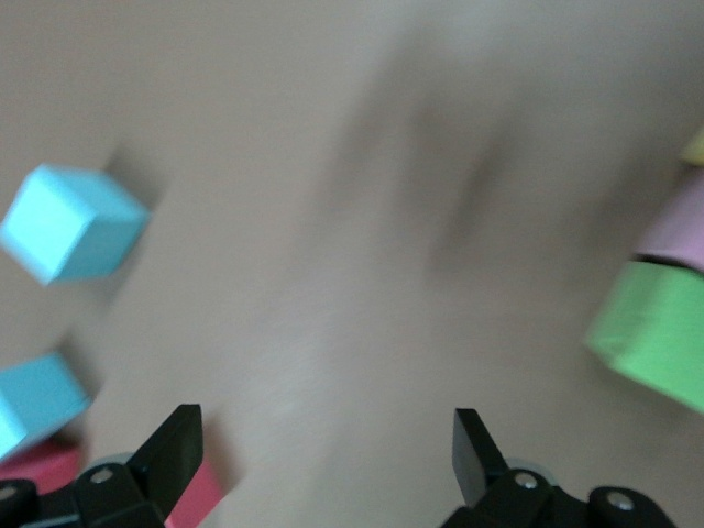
The spot at [534, 180] is how far from the camera? Measure in cm. Tell me briefly.
28.0 centimetres.
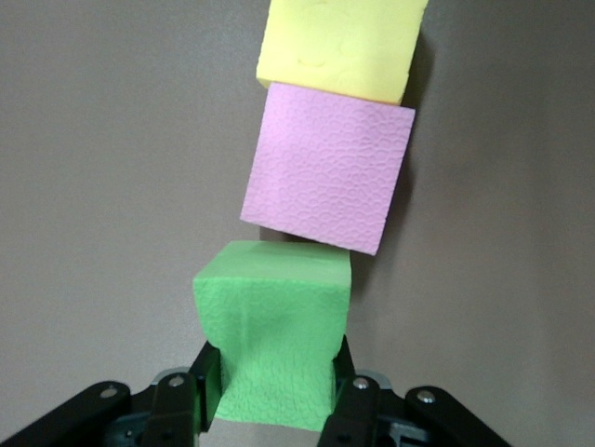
The spot at [522, 249] is how far from the camera? Measure in cm. Tell me briefly.
21.1 centimetres.
